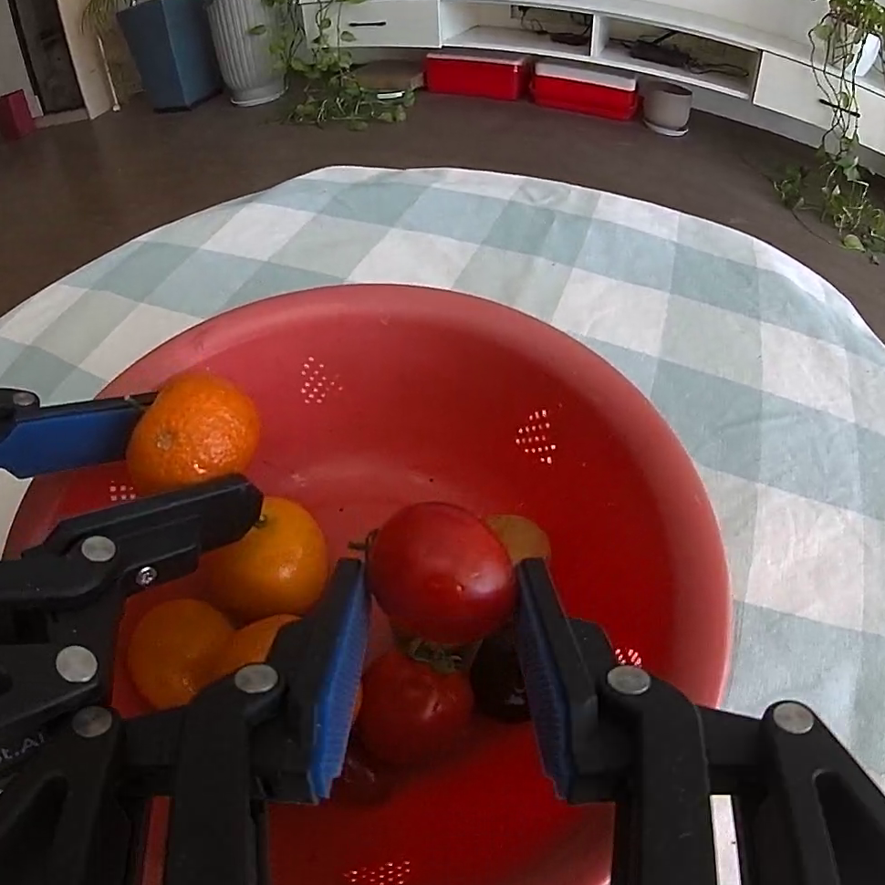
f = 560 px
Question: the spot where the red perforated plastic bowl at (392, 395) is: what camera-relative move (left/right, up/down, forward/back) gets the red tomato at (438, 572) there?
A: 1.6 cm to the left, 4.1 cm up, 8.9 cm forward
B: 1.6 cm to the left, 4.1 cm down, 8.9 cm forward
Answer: A

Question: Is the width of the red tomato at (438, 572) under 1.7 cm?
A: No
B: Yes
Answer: A

